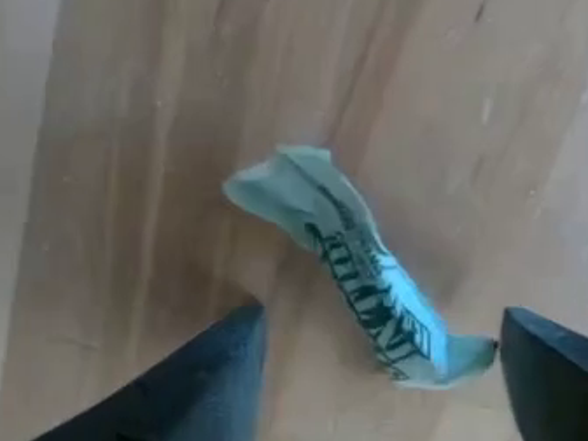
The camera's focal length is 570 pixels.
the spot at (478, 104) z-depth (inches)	3.8
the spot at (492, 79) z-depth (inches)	3.8
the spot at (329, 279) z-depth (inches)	4.2
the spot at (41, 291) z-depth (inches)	4.1
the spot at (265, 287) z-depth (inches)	4.2
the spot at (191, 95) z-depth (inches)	3.7
